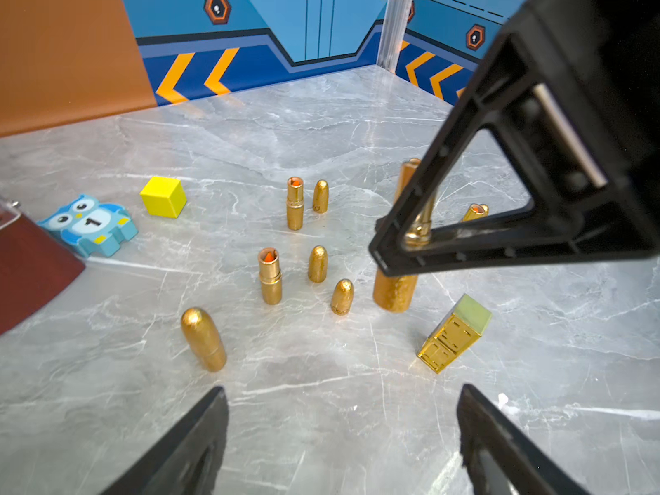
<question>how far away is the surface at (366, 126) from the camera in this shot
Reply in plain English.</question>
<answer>The surface at (366, 126) sits about 49.8cm away.</answer>
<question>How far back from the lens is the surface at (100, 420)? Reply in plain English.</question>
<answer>It's roughly 20.0cm from the lens.</answer>
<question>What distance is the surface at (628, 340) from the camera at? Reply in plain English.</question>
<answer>The camera is 27.8cm from the surface at (628, 340).</answer>
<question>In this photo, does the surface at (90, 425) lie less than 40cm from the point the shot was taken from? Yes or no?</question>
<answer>Yes.</answer>
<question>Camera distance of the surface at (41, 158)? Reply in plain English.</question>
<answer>The surface at (41, 158) sits about 35.6cm away.</answer>
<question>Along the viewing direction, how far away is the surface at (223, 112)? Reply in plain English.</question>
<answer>Estimated at 47.2cm.</answer>
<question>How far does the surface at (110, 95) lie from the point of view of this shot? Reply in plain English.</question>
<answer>Somewhere near 45.0cm.</answer>
